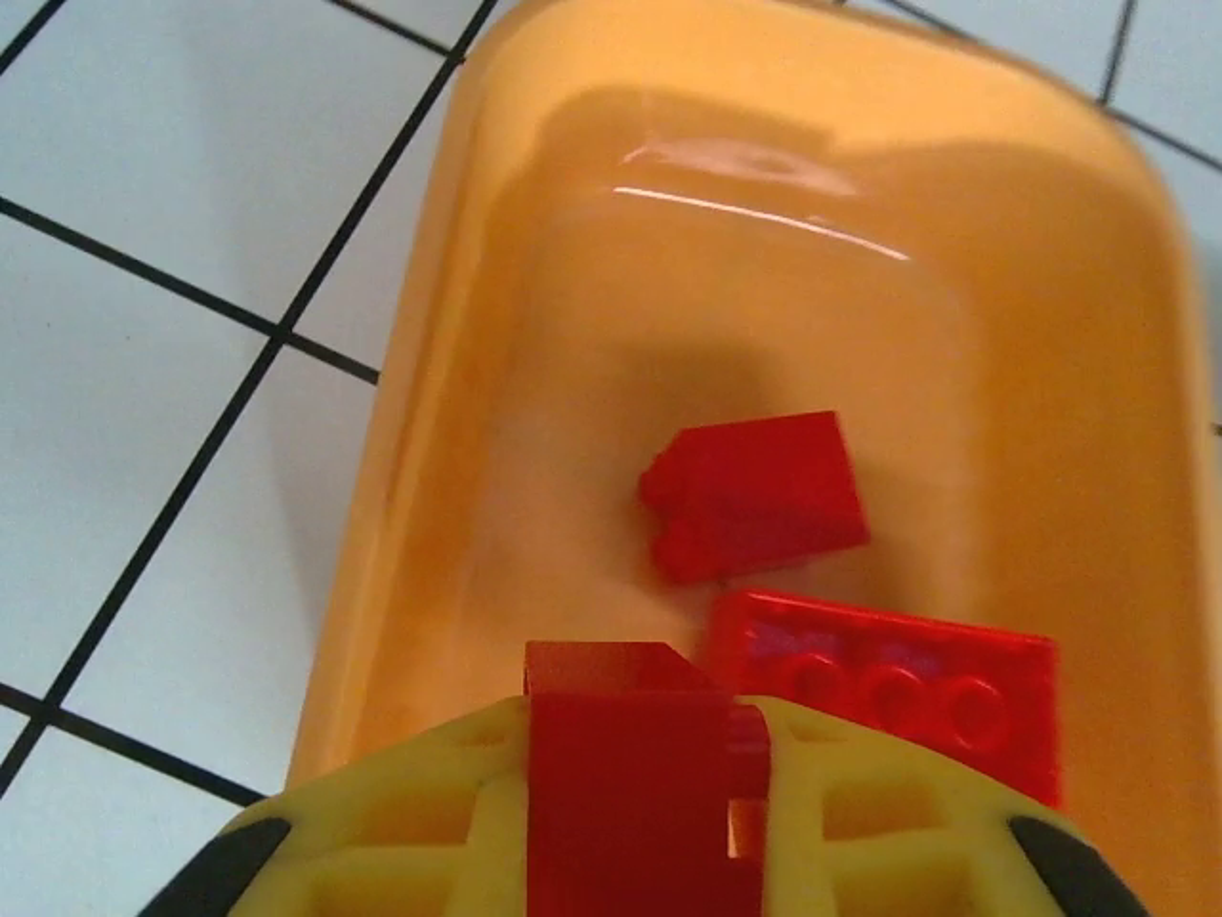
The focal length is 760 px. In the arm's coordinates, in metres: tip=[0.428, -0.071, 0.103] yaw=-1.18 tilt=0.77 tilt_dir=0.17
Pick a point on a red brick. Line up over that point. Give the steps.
Red brick: pixel (632, 763)
Where the gripper would land: (536, 713)
Offset right in the picture ≈ -0.007 m (measured parallel to the ground, though from here the point appears right of the landing spot)
Offset up in the picture ≈ 0.001 m
Picture right, in the arm's axes = (cos(yaw), sin(yaw)) = (cos(-1.18), sin(-1.18)) = (0.381, -0.925)
Picture up, in the arm's axes = (-sin(yaw), cos(yaw)) = (0.925, 0.381)
Move = offset right × picture right + offset up × picture up = -0.007 × (0.381, -0.925) + 0.001 × (0.925, 0.381) = (-0.002, 0.007) m
Target = tip + move = (0.428, -0.071) + (-0.002, 0.007) = (0.426, -0.064) m
Distance to move = √((-0.002)² + 0.007²) = 0.007 m
Lined up already (within 0.02 m)? 0.007 < 0.02, so yes
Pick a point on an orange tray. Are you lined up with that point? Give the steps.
Orange tray: pixel (478, 384)
Where the gripper would land: (536, 713)
Offset right in the picture ≈ -0.018 m
Offset up in the picture ≈ 0.078 m
Picture right, in the arm's axes = (cos(yaw), sin(yaw)) = (cos(-1.18), sin(-1.18)) = (0.381, -0.925)
Picture up, in the arm's axes = (-sin(yaw), cos(yaw)) = (0.925, 0.381)
Move = offset right × picture right + offset up × picture up = -0.018 × (0.381, -0.925) + 0.078 × (0.925, 0.381) = (0.065, 0.046) m
Target = tip + move = (0.428, -0.071) + (0.065, 0.046) = (0.493, -0.025) m
Distance to move = √(0.065² + 0.046²) = 0.080 m
Lined up (within 0.02 m)? 0.080 ≥ 0.02, so no
